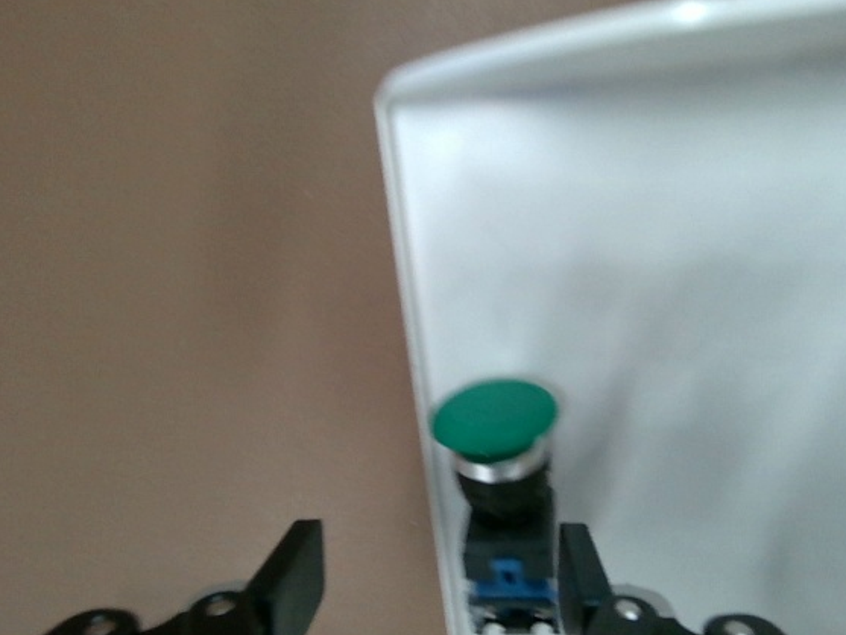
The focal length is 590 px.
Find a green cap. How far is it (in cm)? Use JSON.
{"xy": [495, 418], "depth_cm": 21.8}
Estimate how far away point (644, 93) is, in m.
0.237
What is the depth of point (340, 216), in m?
0.268
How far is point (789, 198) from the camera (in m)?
0.240
